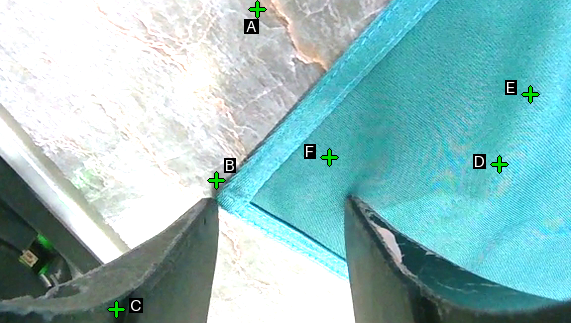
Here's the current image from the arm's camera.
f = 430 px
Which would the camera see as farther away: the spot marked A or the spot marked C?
the spot marked A
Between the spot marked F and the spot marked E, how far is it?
61 millimeters
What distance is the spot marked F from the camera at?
138 millimeters
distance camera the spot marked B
147 millimeters
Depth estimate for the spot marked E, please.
121 millimeters
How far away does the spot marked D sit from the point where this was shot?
137 millimeters
